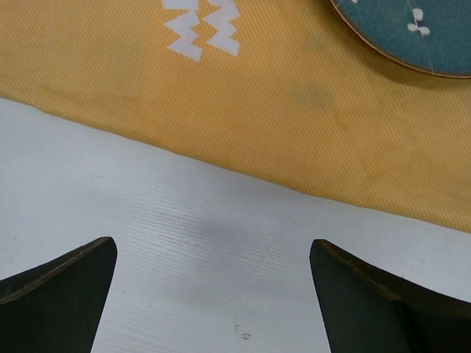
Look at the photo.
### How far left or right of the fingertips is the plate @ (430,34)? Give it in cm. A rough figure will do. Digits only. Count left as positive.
-14

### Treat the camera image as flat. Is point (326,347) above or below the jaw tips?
below

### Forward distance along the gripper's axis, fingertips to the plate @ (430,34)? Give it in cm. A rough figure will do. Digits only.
14

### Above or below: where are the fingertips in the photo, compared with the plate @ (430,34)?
below

